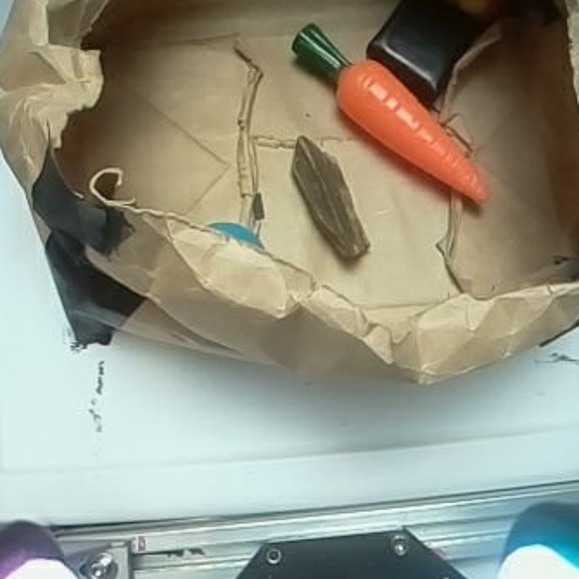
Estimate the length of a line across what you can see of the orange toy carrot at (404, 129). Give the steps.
True span ≈ 12.8 cm
Edges: (304, 29), (478, 203)
Span in pixels = √((478 - 304)² + (203 - 29)²) = 246 px
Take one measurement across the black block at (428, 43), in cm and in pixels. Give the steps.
True span ≈ 4.2 cm
Edges: (389, 17), (456, 62)
Span in pixels = √((456 - 389)² + (62 - 17)²) = 81 px
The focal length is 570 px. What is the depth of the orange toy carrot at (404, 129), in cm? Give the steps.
Distance = focal length × true span / span in pixels = 570 × 12.8 / 246 = 29.7 cm
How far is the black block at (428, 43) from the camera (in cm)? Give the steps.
Distance = focal length × true span / span in pixels = 570 × 4.2 / 81 = 29.6 cm
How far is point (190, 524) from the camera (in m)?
0.292
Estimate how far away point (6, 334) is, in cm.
30.5
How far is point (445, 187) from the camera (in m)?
0.298
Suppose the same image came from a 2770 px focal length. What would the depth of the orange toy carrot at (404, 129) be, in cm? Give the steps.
Distance = focal length × true span / span in pixels = 2770 × 12.8 / 246 = 144.1 cm
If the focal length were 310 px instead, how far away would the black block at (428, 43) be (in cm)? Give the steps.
Distance = focal length × true span / span in pixels = 310 × 4.2 / 81 = 16.1 cm
